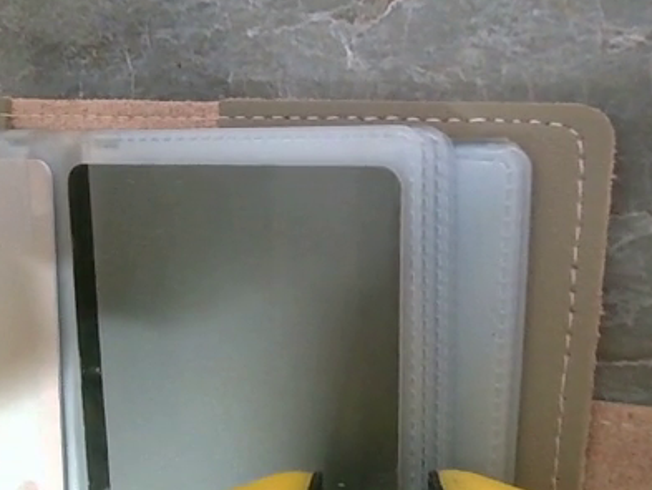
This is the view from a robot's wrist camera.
Can you see whether the spot at x=35, y=145 or the spot at x=598, y=0 is farther from the camera?
A. the spot at x=35, y=145
B. the spot at x=598, y=0
A.
Find the depth of the spot at x=168, y=311.
A. 6 cm
B. 18 cm
C. 10 cm
D. 3 cm
C.
Looking at this photo, what's the depth of the spot at x=584, y=218?
A. 9 cm
B. 4 cm
A.
Let me check the distance from the spot at x=598, y=0 to the spot at x=201, y=411.
A. 8 cm
B. 33 cm
C. 16 cm
A.
does the spot at x=201, y=411 exceed 15 cm in distance from the camera
A. No
B. Yes
A.
Estimate how far from the lens the spot at x=556, y=183 is.
A. 13 cm
B. 9 cm
C. 6 cm
D. 19 cm
B.
For this image, determine the depth of the spot at x=637, y=243.
A. 8 cm
B. 14 cm
A.
